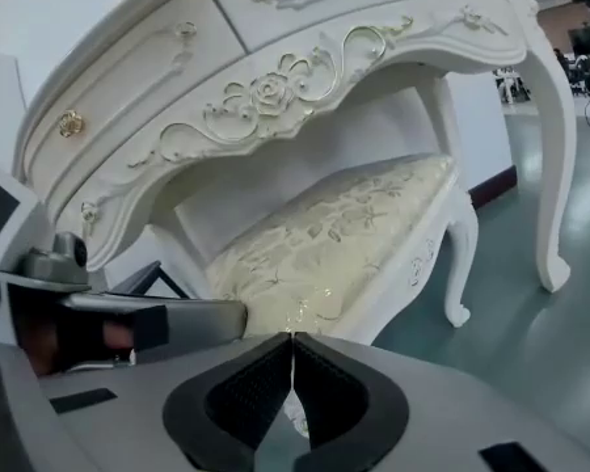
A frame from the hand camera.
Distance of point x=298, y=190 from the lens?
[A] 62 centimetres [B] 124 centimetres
A
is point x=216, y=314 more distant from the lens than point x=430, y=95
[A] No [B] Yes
A
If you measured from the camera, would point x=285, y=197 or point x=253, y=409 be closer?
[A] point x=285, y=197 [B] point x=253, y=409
B
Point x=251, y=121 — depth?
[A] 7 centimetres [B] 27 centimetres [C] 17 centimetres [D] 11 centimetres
C
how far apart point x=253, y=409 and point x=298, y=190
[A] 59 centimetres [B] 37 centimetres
A
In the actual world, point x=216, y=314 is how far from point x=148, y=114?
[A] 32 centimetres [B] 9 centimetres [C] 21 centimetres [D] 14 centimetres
C
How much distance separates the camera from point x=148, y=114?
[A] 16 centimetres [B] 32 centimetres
A
